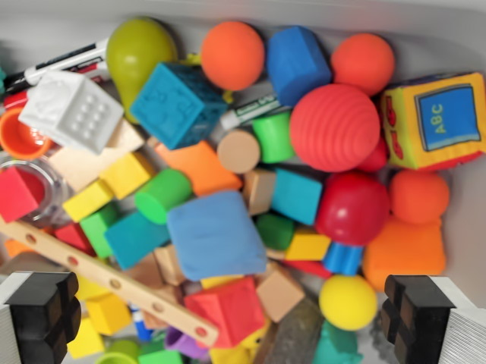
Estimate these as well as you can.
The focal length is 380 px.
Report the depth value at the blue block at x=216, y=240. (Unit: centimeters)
The depth of the blue block at x=216, y=240 is 34.8 cm.
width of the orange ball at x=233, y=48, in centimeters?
Measured across, the orange ball at x=233, y=48 comes to 5.7 cm.
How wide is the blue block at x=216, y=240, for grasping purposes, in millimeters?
The blue block at x=216, y=240 measures 74 mm across.
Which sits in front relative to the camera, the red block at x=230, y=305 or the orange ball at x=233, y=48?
Of the red block at x=230, y=305 and the orange ball at x=233, y=48, the camera is closer to the orange ball.
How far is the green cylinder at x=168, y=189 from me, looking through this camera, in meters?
Seen from the camera, the green cylinder at x=168, y=189 lies at a depth of 0.385 m.
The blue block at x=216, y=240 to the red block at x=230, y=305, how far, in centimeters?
The blue block at x=216, y=240 and the red block at x=230, y=305 sit about 8.1 cm from each other.
